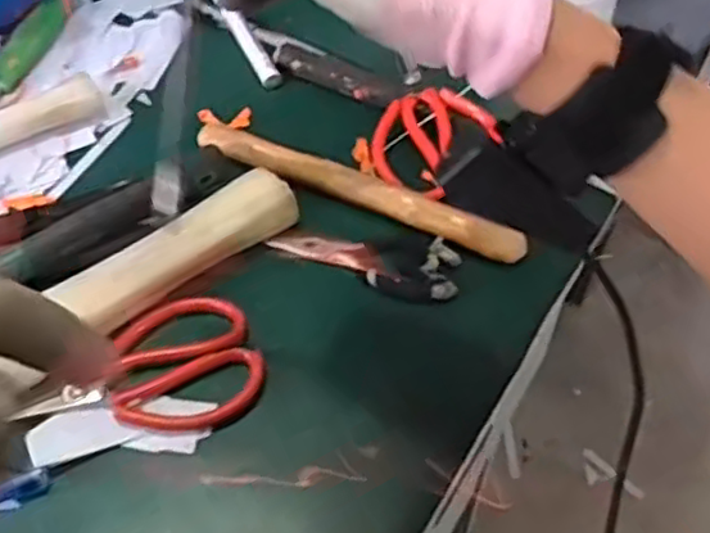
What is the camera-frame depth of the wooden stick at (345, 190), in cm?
55.9
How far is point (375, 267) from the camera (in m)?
0.53
